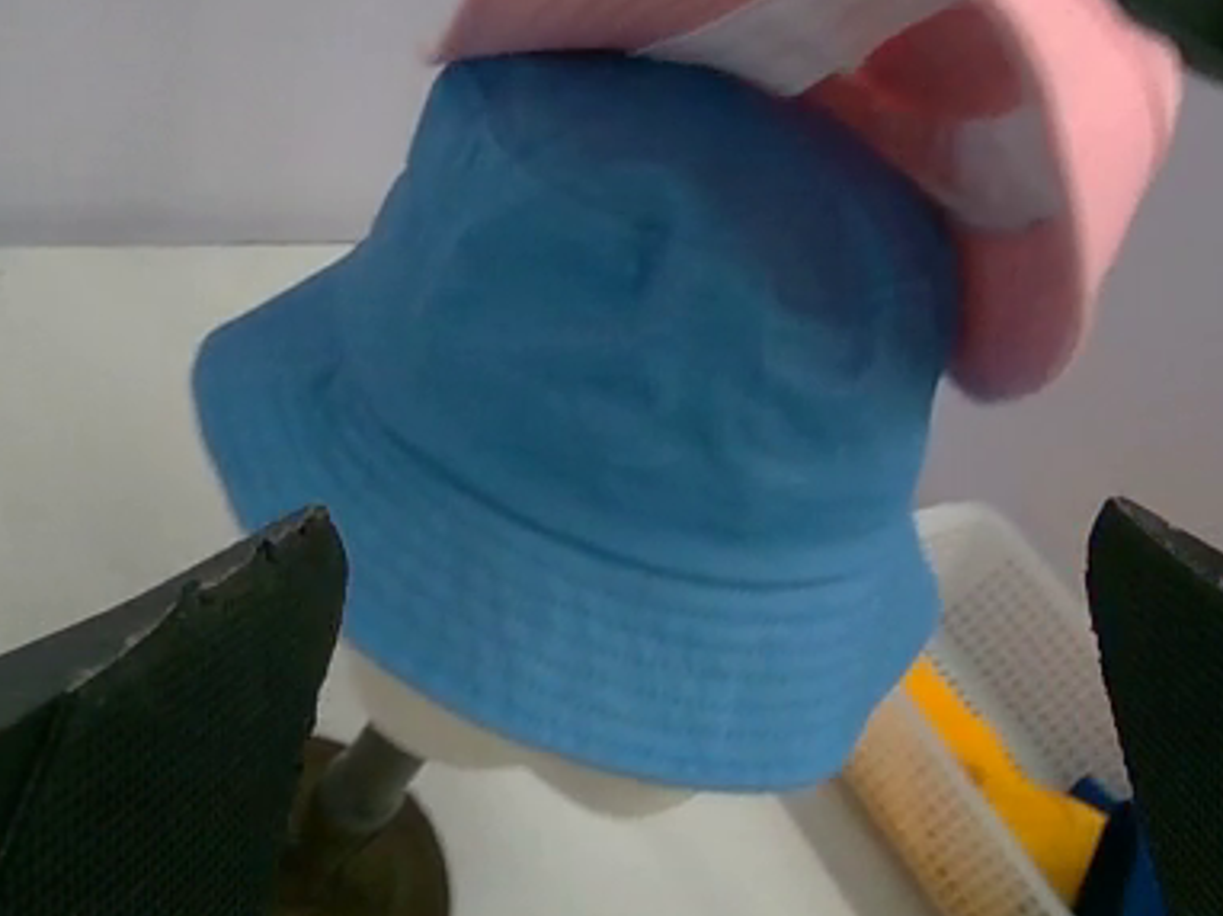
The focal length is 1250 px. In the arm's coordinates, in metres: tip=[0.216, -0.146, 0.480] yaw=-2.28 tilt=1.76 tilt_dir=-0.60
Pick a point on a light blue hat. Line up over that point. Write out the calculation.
Light blue hat: at (622, 433)
Going straight down, the gripper lands: below the image
Gap right in the image ≈ 0.027 m
Gap up in the image ≈ 0.128 m
Image right, in the arm's axes = (cos(yaw), sin(yaw)) = (cos(-2.28), sin(-2.28)) = (-0.651, -0.759)
Image up, in the arm's axes = (-sin(yaw), cos(yaw)) = (0.759, -0.651)
Move = gap right × image right + gap up × image up = 0.027 × (-0.651, -0.759) + 0.128 × (0.759, -0.651) = (0.080, -0.104) m
Goal = tip + move = (0.216, -0.146) + (0.080, -0.104) = (0.296, -0.250) m
Distance to move = √(0.080² + (-0.104)²) = 0.131 m
Already lined up (within 0.02 m)? 0.131 ≥ 0.02, so no
